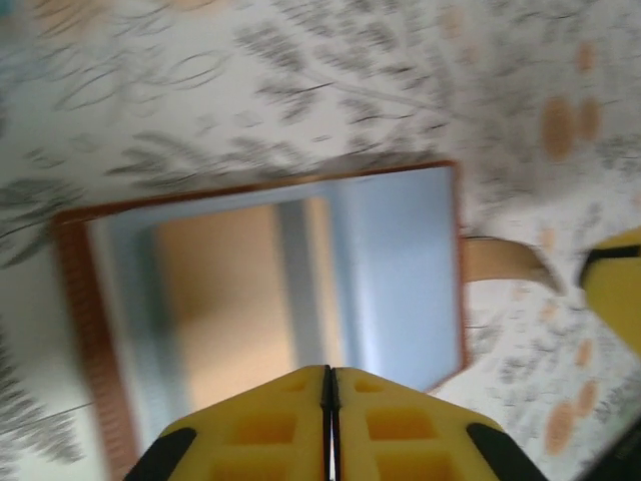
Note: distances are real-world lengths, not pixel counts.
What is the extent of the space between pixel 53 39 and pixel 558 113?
25.2cm

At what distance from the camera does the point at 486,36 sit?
19.2cm

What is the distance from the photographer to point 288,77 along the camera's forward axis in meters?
0.136

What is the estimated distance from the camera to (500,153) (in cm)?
20.6

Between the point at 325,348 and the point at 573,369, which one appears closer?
the point at 325,348

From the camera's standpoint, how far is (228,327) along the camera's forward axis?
12.0cm

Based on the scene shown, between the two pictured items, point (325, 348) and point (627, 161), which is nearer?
point (325, 348)

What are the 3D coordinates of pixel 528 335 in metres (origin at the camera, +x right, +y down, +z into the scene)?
(0.125, 0.057, 0.237)

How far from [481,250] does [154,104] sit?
0.166 meters

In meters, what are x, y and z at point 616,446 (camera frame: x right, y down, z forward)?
(0.248, 0.174, 0.328)

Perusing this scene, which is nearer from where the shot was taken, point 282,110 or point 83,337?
point 83,337

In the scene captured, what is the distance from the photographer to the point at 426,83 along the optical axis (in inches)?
6.79

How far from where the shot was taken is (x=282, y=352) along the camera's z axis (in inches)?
5.17

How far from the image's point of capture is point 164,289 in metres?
0.110

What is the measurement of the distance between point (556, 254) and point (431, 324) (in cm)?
12.8

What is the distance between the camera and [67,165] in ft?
0.340

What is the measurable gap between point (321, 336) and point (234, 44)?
102 millimetres
